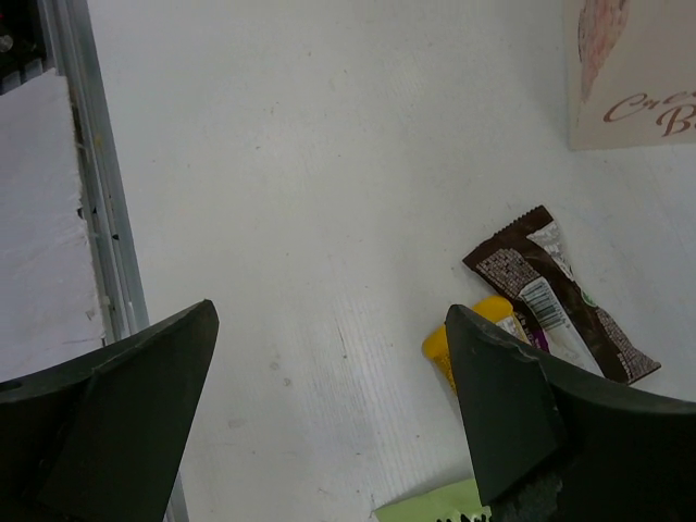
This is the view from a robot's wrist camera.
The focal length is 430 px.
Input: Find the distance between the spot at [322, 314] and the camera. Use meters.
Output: 0.315 m
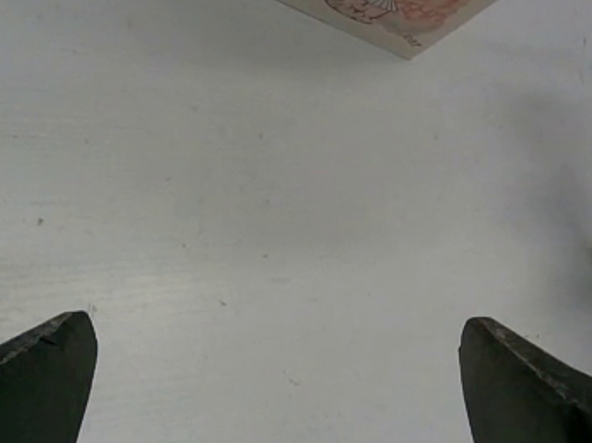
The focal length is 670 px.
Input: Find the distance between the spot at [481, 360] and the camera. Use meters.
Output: 0.131 m
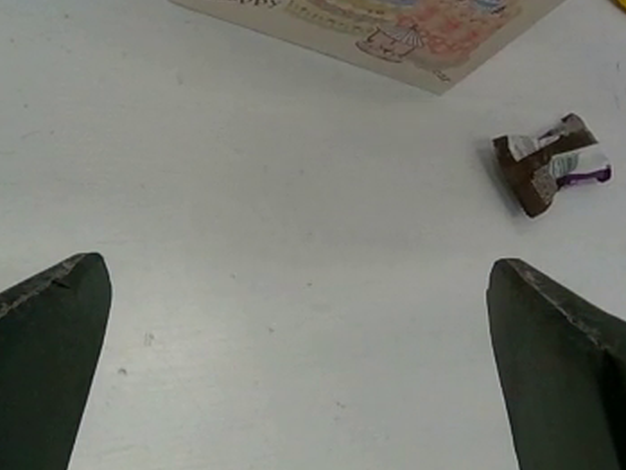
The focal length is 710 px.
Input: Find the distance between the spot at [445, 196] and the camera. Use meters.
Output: 0.476 m
